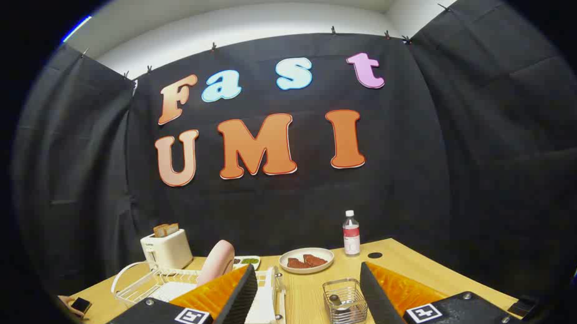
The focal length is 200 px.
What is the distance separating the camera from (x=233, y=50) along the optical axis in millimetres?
1012

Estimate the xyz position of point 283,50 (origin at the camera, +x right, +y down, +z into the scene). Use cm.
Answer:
(-4.3, -71.2, 98.1)

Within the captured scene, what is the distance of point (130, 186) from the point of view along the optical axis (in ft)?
2.856

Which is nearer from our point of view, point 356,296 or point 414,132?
point 356,296

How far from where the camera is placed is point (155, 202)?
0.906 meters

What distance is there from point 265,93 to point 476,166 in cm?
103.6

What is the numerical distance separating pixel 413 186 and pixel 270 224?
26.22 inches

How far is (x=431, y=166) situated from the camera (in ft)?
2.532

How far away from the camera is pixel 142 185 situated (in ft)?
2.937

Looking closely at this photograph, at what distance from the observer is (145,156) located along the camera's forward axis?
0.932 meters

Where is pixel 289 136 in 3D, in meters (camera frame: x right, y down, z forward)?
(0.002, -0.129, 0.892)

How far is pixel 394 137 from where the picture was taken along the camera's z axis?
2.781ft

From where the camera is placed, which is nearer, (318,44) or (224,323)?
(224,323)

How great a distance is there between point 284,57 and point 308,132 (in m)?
0.525

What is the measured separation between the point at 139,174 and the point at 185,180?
32.3 cm

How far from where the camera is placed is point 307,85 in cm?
92.9

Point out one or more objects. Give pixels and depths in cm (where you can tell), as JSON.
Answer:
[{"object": "pink plate", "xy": [216, 262]}, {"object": "dish rack", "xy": [149, 283]}, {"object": "basket", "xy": [344, 304], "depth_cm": 24.5}]
